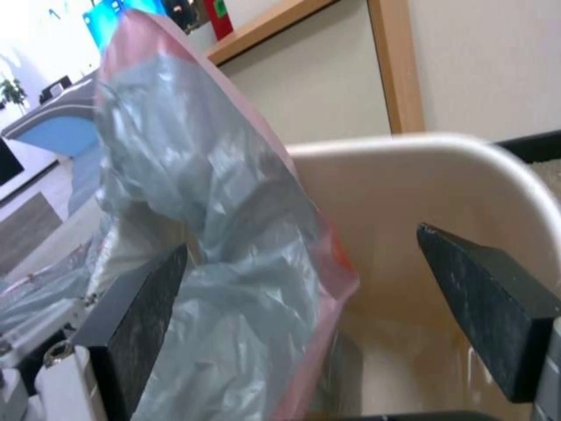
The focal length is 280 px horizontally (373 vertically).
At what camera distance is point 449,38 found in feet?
2.025

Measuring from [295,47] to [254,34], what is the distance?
2.18 inches

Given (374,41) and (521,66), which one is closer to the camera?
(374,41)

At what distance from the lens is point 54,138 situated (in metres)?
3.783

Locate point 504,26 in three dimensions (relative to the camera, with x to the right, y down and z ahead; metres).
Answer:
(0.458, -0.284, 0.575)

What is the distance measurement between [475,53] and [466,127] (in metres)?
0.134

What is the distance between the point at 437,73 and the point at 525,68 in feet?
0.548

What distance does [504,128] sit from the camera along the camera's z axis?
666mm

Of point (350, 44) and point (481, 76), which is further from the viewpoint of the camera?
point (481, 76)

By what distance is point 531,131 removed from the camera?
649mm

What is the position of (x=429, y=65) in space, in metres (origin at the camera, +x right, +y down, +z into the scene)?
(0.344, -0.253, 0.654)

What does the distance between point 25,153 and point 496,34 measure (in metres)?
4.974

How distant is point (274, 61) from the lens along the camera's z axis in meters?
0.398

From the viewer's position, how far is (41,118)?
3.666m

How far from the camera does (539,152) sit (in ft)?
2.140

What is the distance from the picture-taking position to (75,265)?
814mm
